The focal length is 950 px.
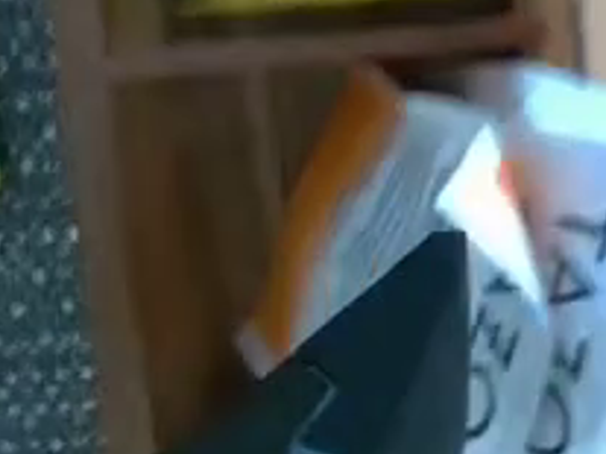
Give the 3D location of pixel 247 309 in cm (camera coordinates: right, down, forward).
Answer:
(-0.9, 1.4, 18.1)

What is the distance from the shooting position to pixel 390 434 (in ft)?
0.212

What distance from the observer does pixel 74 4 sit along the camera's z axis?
15.4 cm

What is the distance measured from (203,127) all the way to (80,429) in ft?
0.260

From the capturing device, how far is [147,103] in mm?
162

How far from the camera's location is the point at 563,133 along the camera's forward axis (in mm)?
128

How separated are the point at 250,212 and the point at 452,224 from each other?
0.062 m

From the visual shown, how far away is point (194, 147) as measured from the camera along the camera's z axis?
6.68 inches

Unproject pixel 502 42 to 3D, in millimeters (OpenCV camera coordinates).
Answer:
(32, -30, 150)

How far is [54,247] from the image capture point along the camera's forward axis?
21.0cm

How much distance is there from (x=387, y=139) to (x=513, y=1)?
1.19 inches

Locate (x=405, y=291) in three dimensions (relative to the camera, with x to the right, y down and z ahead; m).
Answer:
(0.010, 0.006, 0.088)

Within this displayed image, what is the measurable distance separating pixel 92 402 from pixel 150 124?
77mm

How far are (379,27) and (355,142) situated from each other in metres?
0.020

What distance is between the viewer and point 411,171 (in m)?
0.150

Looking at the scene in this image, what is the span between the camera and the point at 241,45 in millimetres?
168

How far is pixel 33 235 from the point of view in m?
0.210
